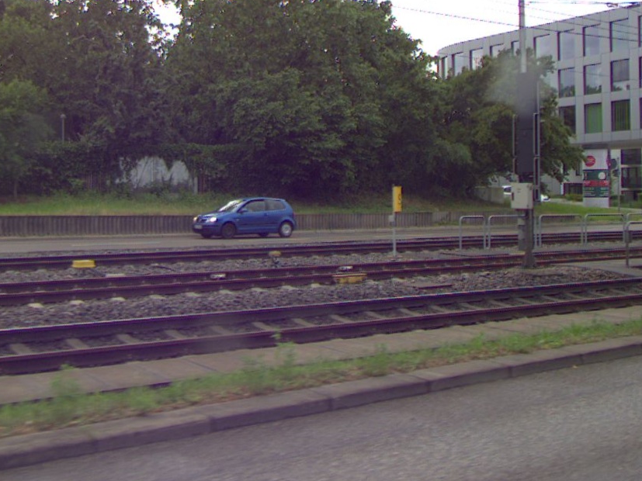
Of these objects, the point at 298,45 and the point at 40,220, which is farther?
the point at 298,45

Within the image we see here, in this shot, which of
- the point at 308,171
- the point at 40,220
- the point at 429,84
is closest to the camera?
the point at 40,220

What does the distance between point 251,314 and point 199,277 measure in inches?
103

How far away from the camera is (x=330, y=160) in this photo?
37.6m

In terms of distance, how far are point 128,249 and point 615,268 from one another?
1028cm

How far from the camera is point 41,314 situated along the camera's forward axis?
921 centimetres

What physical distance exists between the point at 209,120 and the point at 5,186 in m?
16.7

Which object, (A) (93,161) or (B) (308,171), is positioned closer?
(A) (93,161)

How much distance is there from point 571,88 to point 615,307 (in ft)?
238

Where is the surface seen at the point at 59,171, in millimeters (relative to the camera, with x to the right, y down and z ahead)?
(-11306, -2861, 31819)

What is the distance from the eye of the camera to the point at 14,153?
92.6 feet

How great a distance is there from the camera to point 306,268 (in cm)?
1392

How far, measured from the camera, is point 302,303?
35.7ft

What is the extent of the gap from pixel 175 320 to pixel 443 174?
34.6m

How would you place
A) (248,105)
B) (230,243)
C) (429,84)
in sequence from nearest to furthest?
(230,243) → (248,105) → (429,84)

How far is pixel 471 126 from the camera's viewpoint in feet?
130

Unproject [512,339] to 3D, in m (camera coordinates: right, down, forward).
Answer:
(1.68, 0.84, 7.54)

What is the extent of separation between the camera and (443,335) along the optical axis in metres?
7.91

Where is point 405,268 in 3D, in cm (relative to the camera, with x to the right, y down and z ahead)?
(157, 50, 1558)

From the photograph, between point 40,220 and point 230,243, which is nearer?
point 230,243

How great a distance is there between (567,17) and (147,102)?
189ft

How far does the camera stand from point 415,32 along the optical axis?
52.3m

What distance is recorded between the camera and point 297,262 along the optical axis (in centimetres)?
1580
